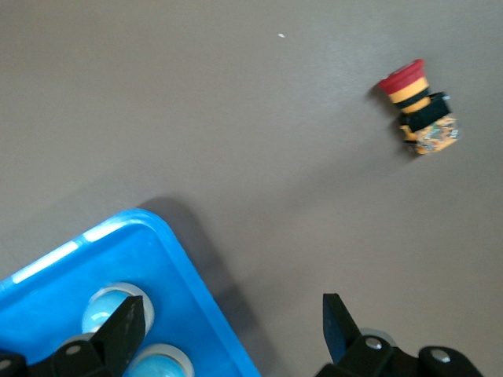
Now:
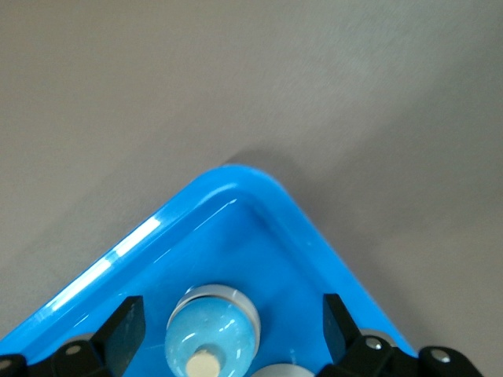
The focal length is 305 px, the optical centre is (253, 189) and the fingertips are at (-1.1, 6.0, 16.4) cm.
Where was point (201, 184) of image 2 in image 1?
[121, 218]
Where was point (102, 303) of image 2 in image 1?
[48, 285]
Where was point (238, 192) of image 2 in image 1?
[145, 226]
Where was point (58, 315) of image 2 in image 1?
[16, 288]
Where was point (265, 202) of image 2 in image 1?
[160, 236]
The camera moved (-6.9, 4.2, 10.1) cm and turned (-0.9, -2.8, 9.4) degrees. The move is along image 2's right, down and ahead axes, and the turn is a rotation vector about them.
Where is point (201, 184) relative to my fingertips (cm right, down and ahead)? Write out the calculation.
Match in image 1: (121, 218)
Lens distortion: small
With the camera's turn undone = (121, 218) rotated by (0.9, 2.8, -9.4) degrees = (144, 232)
Shift in x = 144 - 201 = -57 px
Pixels from centre = 144 - 253 = -109 px
Depth = (focal length * move right - pixels from centre * move ahead) / shift = (305 * (-6.9) - (-109) * 10.1) / (-57) = (-2104.5 - (-1100.9)) / (-57) = -1003.6 / (-57) = 17.6 cm
Right of the camera = (x - centre x) * depth / focal length = (201 - 253) * 17.6 / 305 = -3.0 cm
Down from the camera = (y - centre y) * depth / focal length = (184 - 189) * 17.6 / 305 = -0.3 cm
From the fingertips = (right, down, depth) - fingertips = (-3.0, -0.3, 17.6) - (-1.1, 6.0, 16.4) = (-1.9, -6.3, 1.2) cm
Between the fingers? no
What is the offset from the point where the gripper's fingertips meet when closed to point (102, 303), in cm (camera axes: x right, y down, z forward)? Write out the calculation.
Match in image 1: (48, 285)
Lens distortion: small, but the parallax is too slight for a reliable depth
Estimated depth ≈ 21.5 cm
Right of the camera = (x - centre x) * depth / focal length = (102 - 253) * 21.5 / 305 = -10.6 cm
Down from the camera = (y - centre y) * depth / focal length = (303 - 189) * 21.5 / 305 = 8.0 cm
From the fingertips = (right, down, depth) - fingertips = (-10.6, 8.0, 21.5) - (-1.1, 6.0, 16.4) = (-9.5, 2.0, 5.1) cm
Between the fingers? no
